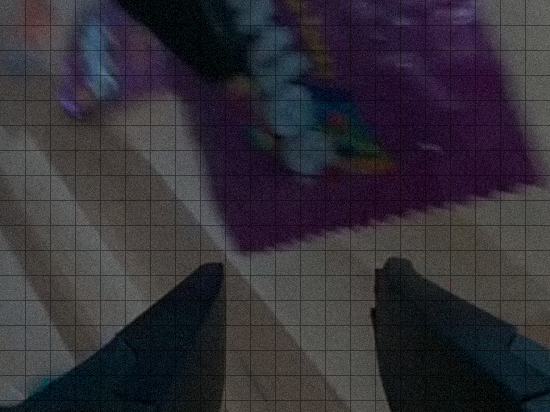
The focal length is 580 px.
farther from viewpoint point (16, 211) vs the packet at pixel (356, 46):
Point (16, 211)
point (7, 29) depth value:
36 centimetres
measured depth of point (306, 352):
25 centimetres
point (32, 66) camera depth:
34 centimetres
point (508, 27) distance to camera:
27 centimetres
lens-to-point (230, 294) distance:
26 centimetres
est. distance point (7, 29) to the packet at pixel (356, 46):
33 centimetres
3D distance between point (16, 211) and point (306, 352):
18 centimetres
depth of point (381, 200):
11 centimetres
